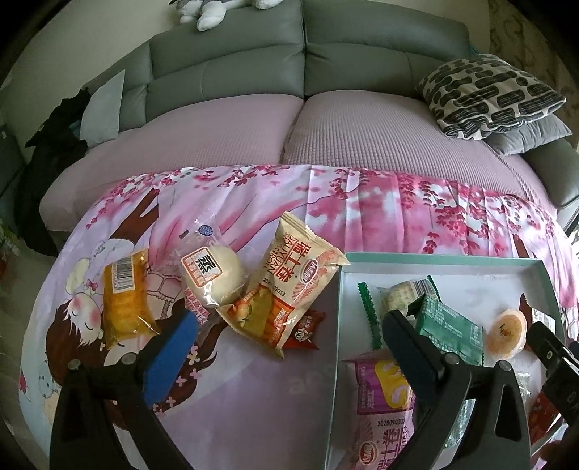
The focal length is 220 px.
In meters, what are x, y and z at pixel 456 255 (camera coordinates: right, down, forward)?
(0.163, 0.007, 0.170)

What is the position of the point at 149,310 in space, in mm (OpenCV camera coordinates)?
(-146, 64, 194)

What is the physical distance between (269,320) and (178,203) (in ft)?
0.744

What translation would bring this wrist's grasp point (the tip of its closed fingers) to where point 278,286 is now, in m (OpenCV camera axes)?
(-0.007, -0.008, 0.026)

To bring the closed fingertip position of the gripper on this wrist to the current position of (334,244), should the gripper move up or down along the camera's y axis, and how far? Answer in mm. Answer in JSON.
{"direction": "up", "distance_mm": 39}

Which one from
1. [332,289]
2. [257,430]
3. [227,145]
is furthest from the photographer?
[227,145]

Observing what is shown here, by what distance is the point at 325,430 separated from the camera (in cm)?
12.5

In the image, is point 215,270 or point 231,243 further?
point 231,243

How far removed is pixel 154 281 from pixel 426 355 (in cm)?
25.6

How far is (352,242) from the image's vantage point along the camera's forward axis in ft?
0.739

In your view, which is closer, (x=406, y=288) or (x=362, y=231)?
(x=406, y=288)

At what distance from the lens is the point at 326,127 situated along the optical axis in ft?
1.369

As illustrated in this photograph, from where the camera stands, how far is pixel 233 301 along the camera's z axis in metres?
0.179

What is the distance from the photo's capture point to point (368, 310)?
0.558 ft

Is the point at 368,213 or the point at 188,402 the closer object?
the point at 188,402

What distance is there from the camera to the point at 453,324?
0.379 feet

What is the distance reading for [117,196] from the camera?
0.336 meters

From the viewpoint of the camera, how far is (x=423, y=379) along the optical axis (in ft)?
0.202

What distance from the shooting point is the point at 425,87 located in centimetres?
42.7

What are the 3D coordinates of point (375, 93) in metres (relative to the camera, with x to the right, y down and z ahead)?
(0.303, -0.543, 0.594)

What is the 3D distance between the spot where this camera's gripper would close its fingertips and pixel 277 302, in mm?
25

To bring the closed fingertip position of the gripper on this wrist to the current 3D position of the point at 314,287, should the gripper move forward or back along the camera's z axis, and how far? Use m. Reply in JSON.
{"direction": "forward", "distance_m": 0.031}

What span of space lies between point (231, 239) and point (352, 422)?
0.697ft

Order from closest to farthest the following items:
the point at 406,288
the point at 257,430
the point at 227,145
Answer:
1. the point at 257,430
2. the point at 406,288
3. the point at 227,145

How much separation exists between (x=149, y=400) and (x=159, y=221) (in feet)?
0.865

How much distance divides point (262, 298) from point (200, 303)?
0.054 meters
